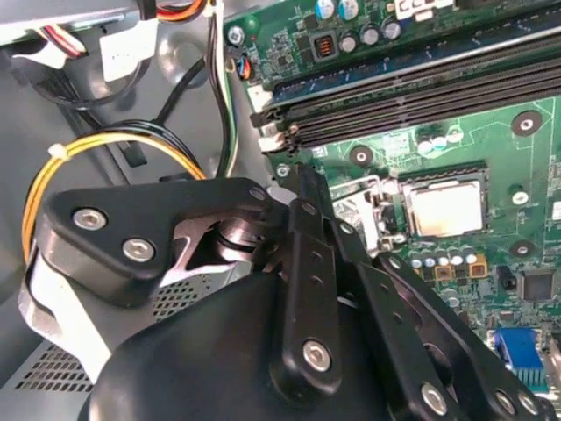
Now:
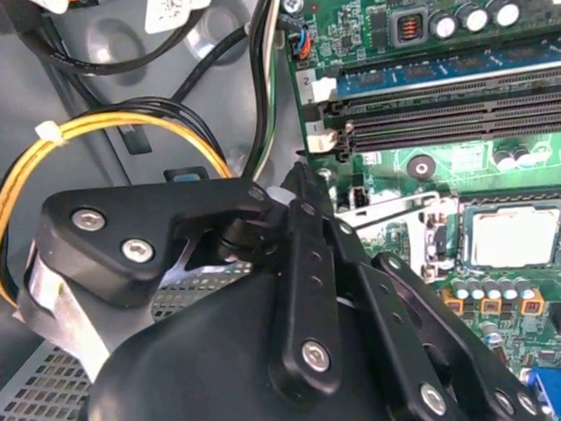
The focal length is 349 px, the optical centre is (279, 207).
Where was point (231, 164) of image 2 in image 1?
[209, 168]
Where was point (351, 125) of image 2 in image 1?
[295, 127]
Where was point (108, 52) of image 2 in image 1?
[105, 86]
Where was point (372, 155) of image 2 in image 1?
[320, 149]
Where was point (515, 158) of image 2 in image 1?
[431, 141]
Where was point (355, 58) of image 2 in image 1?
[291, 73]
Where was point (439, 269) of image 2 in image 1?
[394, 243]
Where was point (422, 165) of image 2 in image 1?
[361, 154]
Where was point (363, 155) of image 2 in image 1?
[312, 150]
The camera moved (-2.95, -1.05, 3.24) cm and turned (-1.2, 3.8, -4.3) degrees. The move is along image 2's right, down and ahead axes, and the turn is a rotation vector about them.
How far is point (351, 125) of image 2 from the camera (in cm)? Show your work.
In image 1: (295, 127)
Lens distortion: small
With the camera's turn undone = (295, 127) rotated by (1.2, -3.8, 4.3) degrees = (278, 120)
Disparity in x = 278 - 351 = -73 px
Pixels from centre = 278 - 279 = -1 px
Depth = (focal length * move right - pixels from centre * move ahead) / disparity = (349 * (-2.95) - (-1) * 3.24) / (-73) = (-1029.55 - (-3.24)) / (-73) = -1026.31 / (-73) = 14.1 cm
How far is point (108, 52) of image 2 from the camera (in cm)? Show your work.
In image 1: (105, 86)
Lens distortion: small
With the camera's turn undone = (105, 86) rotated by (1.2, -3.8, 4.3) degrees = (84, 59)
Disparity in x = 84 - 108 = -24 px
Pixels from centre = 84 - 279 = -195 px
Depth = (focal length * move right - pixels from centre * move ahead) / disparity = (349 * (-2.95) - (-195) * 3.24) / (-24) = (-1029.55 - (-631.8)) / (-24) = -397.75 / (-24) = 16.6 cm
